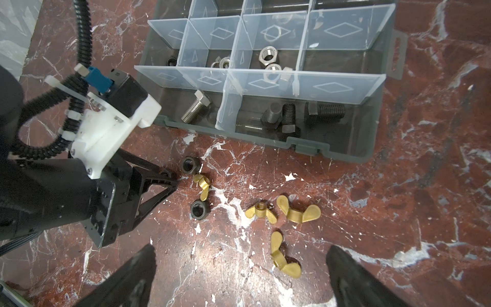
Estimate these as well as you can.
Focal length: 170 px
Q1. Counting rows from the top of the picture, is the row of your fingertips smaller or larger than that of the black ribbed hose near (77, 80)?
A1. Larger

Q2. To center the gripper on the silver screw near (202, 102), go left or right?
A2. Left

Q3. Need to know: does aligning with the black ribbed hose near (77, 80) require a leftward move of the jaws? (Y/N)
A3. Y

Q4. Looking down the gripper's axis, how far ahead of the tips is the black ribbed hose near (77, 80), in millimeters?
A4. 84 mm

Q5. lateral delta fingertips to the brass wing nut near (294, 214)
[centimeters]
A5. 6.3 cm right

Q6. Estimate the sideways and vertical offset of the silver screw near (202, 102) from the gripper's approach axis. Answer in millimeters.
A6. 49 mm left; 39 mm up

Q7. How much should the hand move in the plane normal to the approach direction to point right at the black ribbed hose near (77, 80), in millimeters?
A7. 123 mm left; 75 mm up

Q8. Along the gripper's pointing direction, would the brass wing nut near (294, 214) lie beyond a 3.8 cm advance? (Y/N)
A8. Y

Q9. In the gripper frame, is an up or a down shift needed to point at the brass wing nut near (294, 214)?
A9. Down

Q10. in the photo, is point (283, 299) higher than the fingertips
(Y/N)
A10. N

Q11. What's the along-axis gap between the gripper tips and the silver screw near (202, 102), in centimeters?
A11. 18.6 cm

